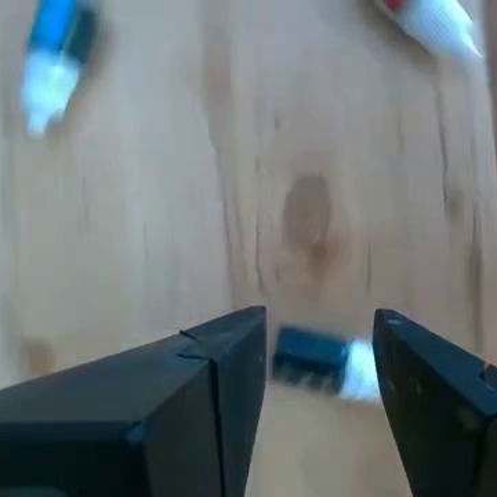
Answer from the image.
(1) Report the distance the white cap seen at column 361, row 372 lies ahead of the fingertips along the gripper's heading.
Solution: 3.2 cm
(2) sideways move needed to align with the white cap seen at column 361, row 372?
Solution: 1.5 cm to the right
